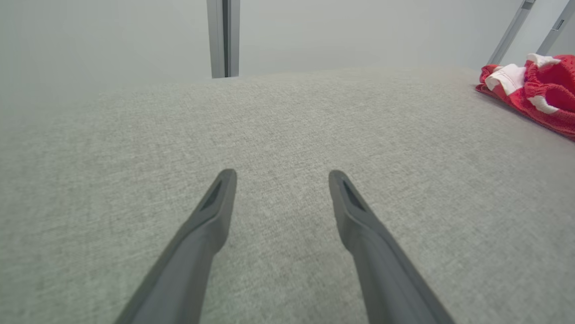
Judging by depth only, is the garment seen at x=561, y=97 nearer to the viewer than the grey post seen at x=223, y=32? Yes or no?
Yes

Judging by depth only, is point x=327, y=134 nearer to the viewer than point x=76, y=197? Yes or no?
No

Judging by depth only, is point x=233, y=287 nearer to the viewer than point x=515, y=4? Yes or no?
Yes

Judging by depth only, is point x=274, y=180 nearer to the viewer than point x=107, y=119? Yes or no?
Yes

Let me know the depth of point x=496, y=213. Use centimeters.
13.5 cm

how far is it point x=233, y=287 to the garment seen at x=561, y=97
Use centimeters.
35.8 cm

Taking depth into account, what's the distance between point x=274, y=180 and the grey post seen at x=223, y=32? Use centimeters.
48.4 cm

